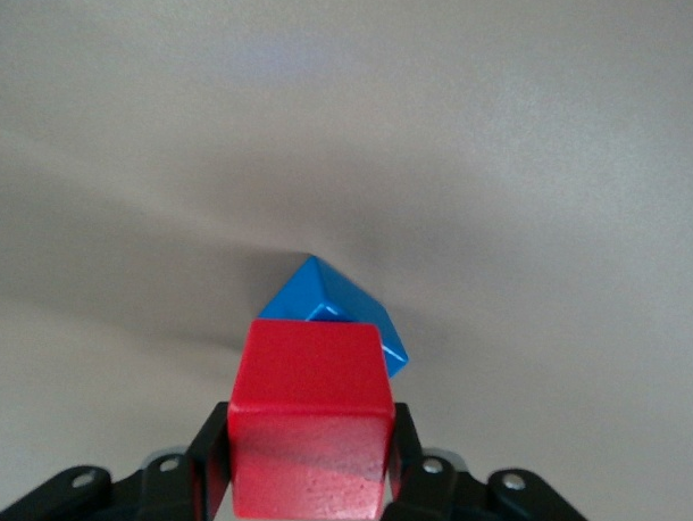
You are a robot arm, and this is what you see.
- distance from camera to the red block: 5.2 in
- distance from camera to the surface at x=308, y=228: 8.2 in
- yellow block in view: no
